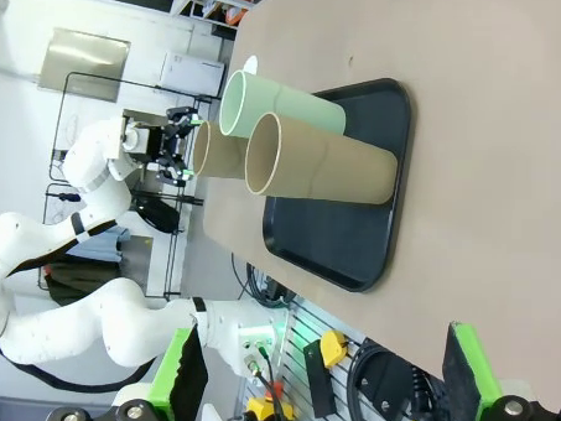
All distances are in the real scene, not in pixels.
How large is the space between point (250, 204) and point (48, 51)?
12.234ft

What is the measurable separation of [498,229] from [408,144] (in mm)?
161

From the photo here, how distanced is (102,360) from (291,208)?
164.91 inches

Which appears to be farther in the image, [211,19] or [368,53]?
[211,19]

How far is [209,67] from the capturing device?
4162 millimetres

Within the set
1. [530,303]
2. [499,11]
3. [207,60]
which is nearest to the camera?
[530,303]

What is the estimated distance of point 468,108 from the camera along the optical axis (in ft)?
1.359

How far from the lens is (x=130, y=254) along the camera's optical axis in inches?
165.54

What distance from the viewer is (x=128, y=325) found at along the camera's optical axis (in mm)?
851

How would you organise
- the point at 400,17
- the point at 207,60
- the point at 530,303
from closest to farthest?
the point at 530,303 < the point at 400,17 < the point at 207,60

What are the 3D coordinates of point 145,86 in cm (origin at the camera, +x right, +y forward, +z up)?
(-127.9, 398.4, 115.9)

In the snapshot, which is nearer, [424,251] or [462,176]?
[462,176]

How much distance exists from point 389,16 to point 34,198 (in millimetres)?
4001

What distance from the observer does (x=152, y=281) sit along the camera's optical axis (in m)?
4.337

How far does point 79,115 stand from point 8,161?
2.646ft

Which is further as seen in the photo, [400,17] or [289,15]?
[289,15]

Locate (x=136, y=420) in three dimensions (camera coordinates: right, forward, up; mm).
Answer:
(-35, 94, -49)

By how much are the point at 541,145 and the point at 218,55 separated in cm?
420.2

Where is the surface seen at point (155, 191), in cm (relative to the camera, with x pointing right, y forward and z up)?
(-120.5, 420.7, 18.3)

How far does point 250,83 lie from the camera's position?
0.532 meters

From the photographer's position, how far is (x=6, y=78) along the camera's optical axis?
11.457 ft

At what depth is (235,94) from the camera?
596 mm

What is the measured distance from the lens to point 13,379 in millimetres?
3872
